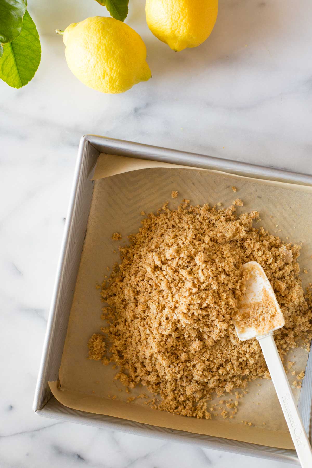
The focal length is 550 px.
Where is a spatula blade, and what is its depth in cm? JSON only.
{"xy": [257, 305], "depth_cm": 47.0}
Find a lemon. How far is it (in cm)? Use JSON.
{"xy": [106, 54], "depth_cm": 44.5}
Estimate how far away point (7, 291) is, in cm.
51.7
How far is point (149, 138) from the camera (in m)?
0.51
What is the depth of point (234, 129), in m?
0.51
